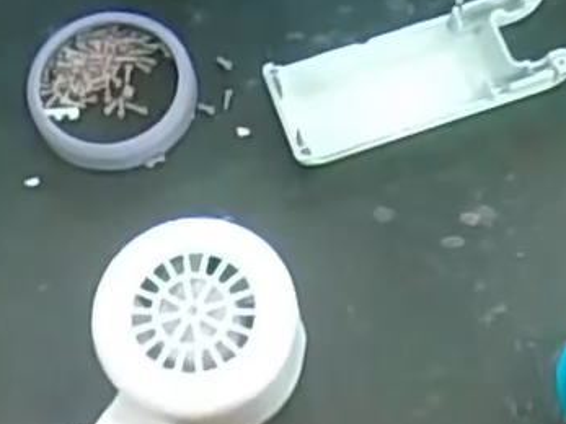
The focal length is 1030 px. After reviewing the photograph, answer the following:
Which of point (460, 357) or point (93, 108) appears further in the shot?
point (93, 108)

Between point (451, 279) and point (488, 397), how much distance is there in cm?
4.2

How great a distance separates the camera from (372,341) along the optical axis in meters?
0.338

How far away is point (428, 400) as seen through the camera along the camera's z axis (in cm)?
32.8

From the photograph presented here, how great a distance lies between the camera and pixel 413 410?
0.327 m

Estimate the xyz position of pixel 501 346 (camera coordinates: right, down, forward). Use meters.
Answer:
(0.072, 0.044, 0.333)

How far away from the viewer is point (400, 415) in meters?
0.327

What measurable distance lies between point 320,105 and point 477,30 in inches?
2.57

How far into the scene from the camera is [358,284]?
34.7cm

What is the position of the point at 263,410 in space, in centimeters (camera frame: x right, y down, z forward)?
(-0.6, 6.2, 32.2)

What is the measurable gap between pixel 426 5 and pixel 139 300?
0.165 metres

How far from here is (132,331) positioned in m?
0.292

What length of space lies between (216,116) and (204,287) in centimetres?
9.6

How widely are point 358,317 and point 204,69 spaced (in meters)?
0.108

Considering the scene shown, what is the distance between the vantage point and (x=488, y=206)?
1.161 feet

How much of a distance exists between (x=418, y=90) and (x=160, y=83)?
0.093 m

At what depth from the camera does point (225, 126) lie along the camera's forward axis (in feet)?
1.215

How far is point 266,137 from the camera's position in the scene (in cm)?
36.9

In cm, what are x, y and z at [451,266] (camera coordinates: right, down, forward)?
(5.7, 1.9, 34.7)
